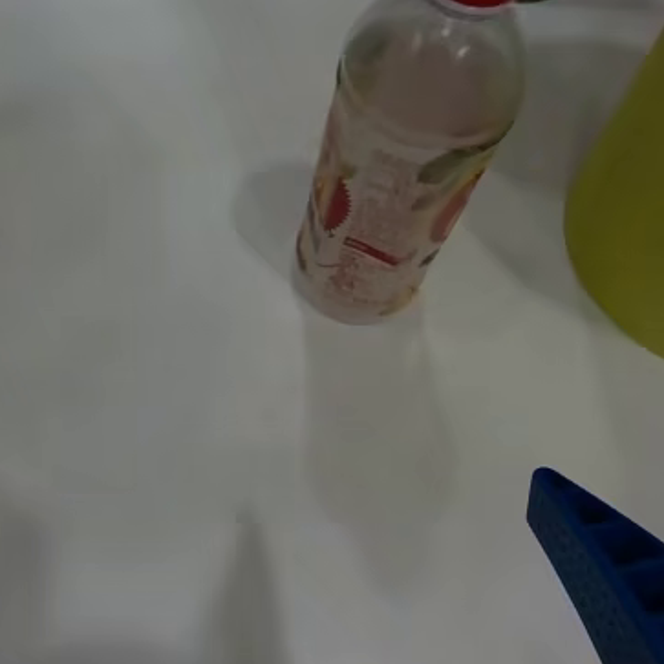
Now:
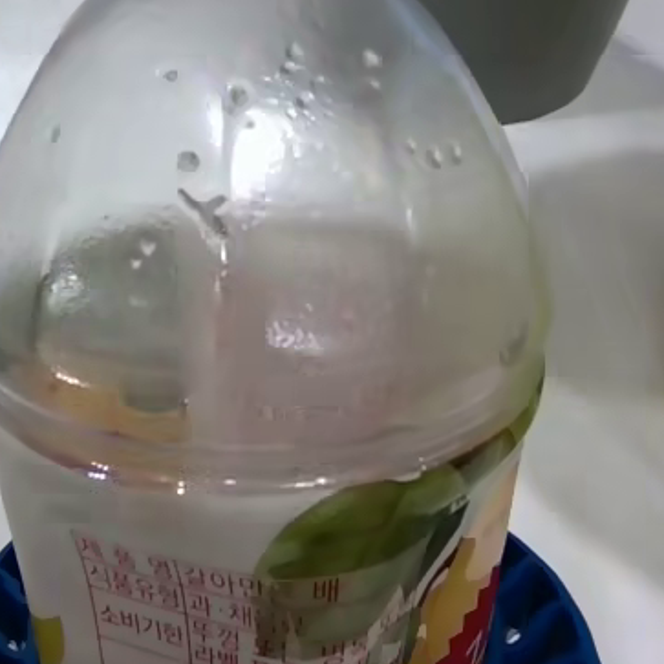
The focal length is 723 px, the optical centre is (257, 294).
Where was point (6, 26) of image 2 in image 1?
out of view
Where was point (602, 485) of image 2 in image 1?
[511, 235]
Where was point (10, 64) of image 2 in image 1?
out of view
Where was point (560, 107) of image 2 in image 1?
out of view
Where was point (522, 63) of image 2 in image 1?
out of view
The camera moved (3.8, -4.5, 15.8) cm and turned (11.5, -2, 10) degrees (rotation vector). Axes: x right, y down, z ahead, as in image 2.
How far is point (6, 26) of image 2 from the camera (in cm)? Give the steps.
In image 1: out of view, so can't triangulate
Depth ≈ 45.7 cm
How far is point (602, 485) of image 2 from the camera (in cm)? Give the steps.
In image 1: (511, 235)
Lens distortion: small
With the camera's turn undone = (511, 235) rotated by (-11.5, 2, -10) degrees = (537, 334)
Shift in y = 334 − 485 = -151 px
Pixels from centre = 334 − 294 = 40 px
Depth = (focal length × move down − pixels from centre × move ahead) / shift = (723 × (-4.5) − 40 × 15.8) / (-151) = (-3253.5 − 632) / (-151) = -3885.5 / (-151) = 25.7 cm
